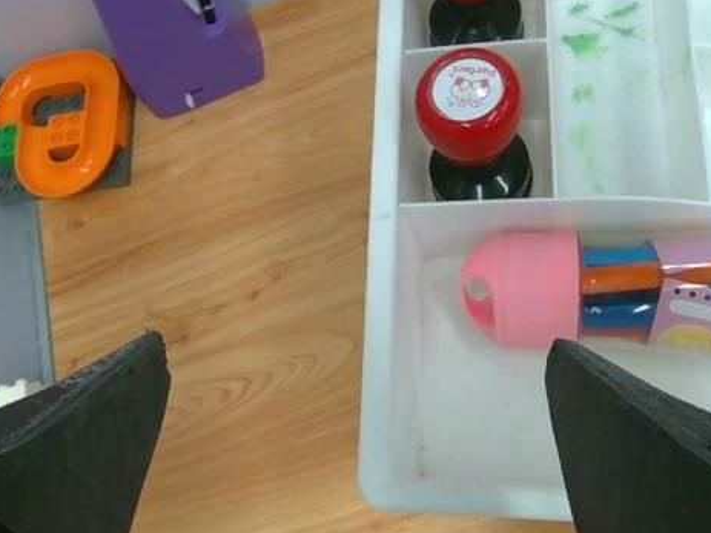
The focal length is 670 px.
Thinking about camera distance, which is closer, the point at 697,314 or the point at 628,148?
the point at 697,314

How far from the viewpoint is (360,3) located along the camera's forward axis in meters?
0.580

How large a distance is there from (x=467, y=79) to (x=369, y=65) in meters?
0.356

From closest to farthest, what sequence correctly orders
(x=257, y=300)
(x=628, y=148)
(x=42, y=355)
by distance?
(x=628, y=148), (x=257, y=300), (x=42, y=355)

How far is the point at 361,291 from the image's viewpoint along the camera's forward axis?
1.632 ft

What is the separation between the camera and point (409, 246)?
0.809ft

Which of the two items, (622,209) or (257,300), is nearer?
(622,209)

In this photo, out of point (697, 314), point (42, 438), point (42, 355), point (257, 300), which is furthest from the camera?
point (42, 355)

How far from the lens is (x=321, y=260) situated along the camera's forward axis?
51.2 centimetres

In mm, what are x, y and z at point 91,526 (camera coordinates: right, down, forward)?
(-43, 42, 107)

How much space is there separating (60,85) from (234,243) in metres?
0.227

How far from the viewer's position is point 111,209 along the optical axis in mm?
570

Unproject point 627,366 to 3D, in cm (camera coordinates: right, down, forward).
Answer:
(10.0, 3.7, 24.2)

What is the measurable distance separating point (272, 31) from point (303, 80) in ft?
0.207

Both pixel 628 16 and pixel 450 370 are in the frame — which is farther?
pixel 628 16

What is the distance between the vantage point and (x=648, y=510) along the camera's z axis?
97 millimetres

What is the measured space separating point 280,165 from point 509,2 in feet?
1.008

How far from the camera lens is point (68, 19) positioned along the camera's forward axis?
0.581m

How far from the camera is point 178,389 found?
0.506 meters

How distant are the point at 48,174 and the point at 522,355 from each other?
46.0 centimetres

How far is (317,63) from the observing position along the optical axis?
0.569 meters

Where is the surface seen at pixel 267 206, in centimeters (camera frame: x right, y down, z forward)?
(-7.1, -4.8, 53.8)

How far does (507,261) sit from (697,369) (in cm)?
8.3
